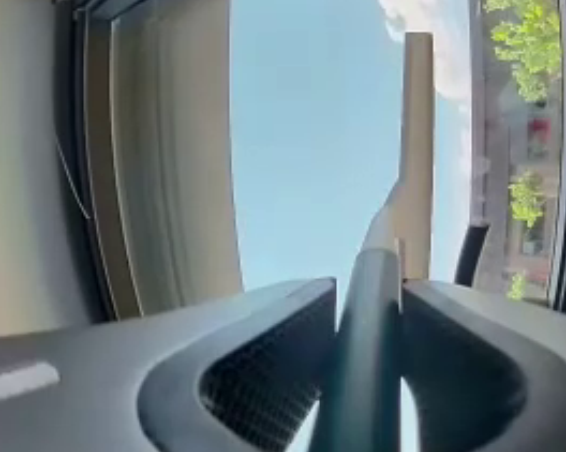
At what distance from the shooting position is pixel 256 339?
0.262 feet

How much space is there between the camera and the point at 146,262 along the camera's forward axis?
765mm

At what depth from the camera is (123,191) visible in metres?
0.69

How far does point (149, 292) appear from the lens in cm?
78.5

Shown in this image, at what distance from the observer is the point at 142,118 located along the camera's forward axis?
678 millimetres

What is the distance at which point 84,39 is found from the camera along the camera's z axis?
506 mm

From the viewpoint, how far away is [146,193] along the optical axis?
2.418ft

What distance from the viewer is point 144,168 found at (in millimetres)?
717

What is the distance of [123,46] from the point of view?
0.59 metres
